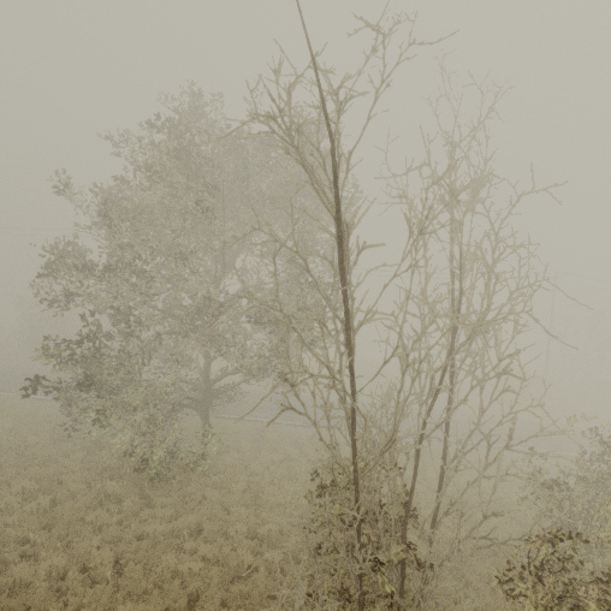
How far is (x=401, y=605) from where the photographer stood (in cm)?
604

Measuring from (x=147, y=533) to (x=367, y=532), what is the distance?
789 cm

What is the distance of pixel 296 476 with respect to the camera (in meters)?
15.5

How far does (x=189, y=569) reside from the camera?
371 inches

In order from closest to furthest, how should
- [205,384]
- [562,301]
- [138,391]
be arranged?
[138,391]
[205,384]
[562,301]

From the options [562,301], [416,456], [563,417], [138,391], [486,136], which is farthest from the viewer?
[562,301]

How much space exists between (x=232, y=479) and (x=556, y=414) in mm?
28415

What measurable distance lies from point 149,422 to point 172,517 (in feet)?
9.77

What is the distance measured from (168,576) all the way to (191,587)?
90cm

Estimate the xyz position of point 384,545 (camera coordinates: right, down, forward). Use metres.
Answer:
(1.27, 3.84, 5.80)

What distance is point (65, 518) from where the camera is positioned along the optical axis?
35.2 ft

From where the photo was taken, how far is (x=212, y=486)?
13925mm

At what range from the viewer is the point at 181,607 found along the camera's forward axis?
8.30 m

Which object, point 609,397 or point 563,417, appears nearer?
point 563,417

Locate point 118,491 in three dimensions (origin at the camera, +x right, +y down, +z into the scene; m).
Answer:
(-6.04, 6.11, 12.59)

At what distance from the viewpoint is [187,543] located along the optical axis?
1042 centimetres

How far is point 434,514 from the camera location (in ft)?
23.8

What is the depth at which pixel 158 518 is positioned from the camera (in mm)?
11587

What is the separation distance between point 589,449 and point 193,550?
74.5 ft

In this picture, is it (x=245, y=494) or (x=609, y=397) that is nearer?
(x=245, y=494)

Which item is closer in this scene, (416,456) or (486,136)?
(416,456)
